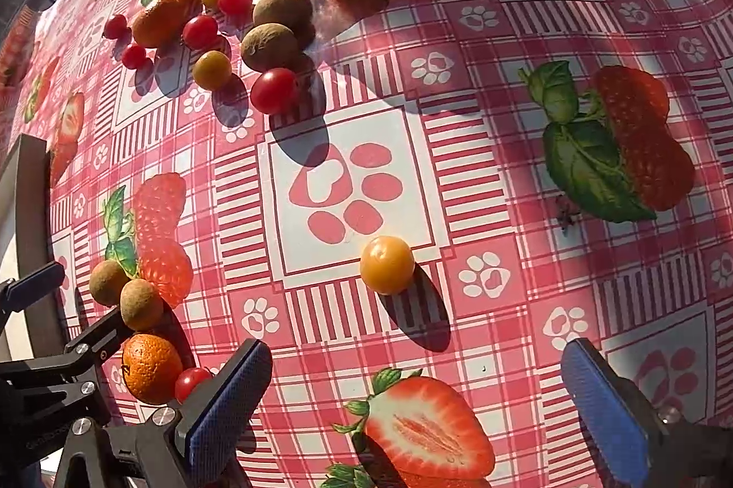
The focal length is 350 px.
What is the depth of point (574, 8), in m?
0.14
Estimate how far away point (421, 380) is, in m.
0.13
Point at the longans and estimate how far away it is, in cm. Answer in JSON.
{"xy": [140, 303], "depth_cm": 12.7}
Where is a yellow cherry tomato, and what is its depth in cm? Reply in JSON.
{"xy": [387, 265], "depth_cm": 12.1}
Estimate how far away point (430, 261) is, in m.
0.14
